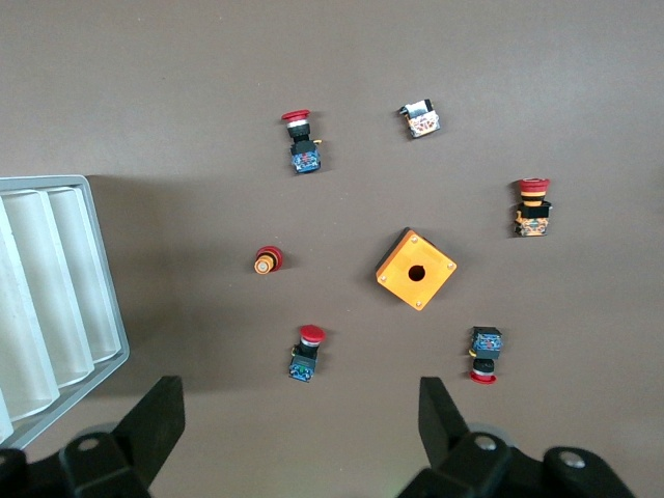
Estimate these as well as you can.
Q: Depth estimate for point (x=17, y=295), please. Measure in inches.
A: 17.5 in
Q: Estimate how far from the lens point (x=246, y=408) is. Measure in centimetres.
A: 64.2 cm
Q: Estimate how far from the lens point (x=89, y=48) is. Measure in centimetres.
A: 53.0 cm
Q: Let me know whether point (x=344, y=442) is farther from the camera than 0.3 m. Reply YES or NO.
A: YES
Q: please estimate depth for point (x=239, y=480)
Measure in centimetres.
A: 67.5 cm
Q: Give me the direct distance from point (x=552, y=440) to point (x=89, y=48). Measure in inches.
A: 34.7 in
